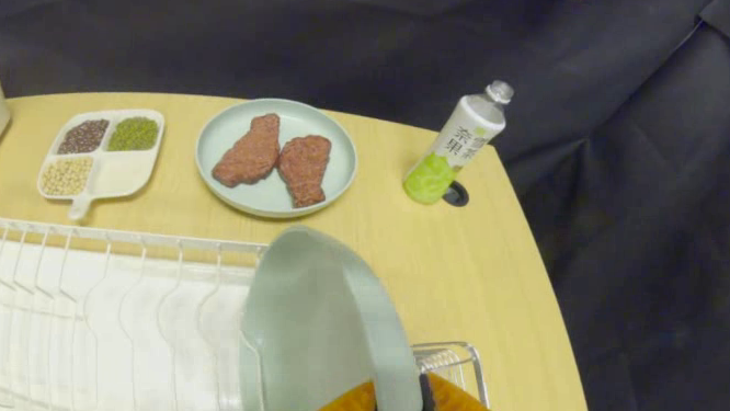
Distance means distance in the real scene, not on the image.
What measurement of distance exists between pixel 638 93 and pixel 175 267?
40.27 inches

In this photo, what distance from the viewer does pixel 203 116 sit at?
0.504 meters

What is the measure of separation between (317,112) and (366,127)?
10.1 centimetres

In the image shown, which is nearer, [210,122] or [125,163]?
[125,163]

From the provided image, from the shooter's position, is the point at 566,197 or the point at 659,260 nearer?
the point at 659,260

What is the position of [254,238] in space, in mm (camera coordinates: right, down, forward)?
(-128, 41, 393)

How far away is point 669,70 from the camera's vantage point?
0.554m

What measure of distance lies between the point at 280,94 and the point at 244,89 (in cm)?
7.0

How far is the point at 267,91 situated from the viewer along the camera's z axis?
2.027 feet

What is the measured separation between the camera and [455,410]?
10.1 cm

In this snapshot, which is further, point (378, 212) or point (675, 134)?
point (675, 134)

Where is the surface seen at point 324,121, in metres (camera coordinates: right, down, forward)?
(-0.064, -0.150, 0.532)

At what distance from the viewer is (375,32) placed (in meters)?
0.542

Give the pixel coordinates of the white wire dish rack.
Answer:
(67, 353)

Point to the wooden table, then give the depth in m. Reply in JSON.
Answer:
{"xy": [483, 277], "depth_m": 0.460}

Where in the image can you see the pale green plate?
[308, 331]

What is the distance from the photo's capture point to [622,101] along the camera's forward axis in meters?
0.691

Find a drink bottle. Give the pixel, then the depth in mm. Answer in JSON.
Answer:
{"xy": [455, 144], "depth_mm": 414}

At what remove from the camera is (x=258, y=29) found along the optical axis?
1.627 feet

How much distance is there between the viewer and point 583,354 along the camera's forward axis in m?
0.737

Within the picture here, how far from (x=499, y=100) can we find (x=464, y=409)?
0.363m

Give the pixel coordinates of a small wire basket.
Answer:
(455,360)
